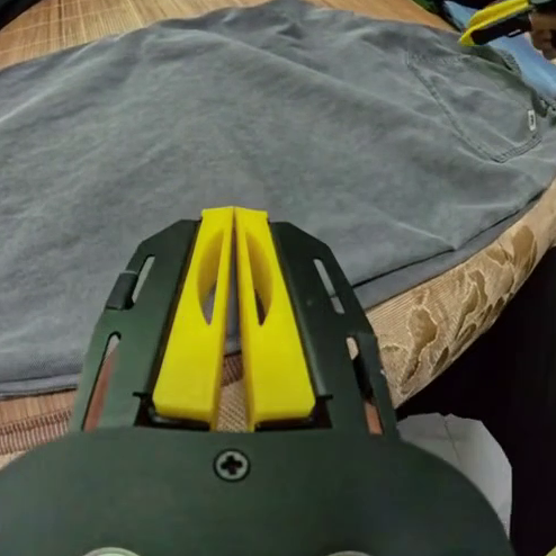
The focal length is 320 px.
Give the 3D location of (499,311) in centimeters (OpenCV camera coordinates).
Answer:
(30.9, 5.8, 39.4)

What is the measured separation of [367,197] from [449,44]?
0.55 metres

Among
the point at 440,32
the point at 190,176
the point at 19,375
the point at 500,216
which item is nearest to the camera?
the point at 19,375

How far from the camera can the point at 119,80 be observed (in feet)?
0.95

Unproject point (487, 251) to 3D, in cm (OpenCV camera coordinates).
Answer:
(26.1, -2.2, 35.3)

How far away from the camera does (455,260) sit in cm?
32.5

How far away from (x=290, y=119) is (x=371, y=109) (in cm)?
12.6

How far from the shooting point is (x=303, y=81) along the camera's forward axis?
35.6cm

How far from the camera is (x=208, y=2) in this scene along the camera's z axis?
44.7cm

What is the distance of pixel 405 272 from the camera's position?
0.30 meters

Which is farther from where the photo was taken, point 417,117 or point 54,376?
point 417,117

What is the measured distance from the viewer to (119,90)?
0.28m

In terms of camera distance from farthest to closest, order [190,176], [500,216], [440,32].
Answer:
[440,32], [500,216], [190,176]

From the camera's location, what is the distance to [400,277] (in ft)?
0.97

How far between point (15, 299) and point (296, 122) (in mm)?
329

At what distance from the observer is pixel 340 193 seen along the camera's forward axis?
308 mm

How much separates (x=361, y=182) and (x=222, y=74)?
0.696 ft

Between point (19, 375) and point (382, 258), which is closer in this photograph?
point (19, 375)

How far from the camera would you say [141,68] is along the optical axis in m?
0.30

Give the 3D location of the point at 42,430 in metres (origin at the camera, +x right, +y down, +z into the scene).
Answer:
(-0.160, 0.118, 0.176)

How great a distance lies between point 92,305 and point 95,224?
0.07 m

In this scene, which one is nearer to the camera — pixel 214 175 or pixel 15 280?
pixel 15 280

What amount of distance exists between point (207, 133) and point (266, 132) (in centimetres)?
6.3
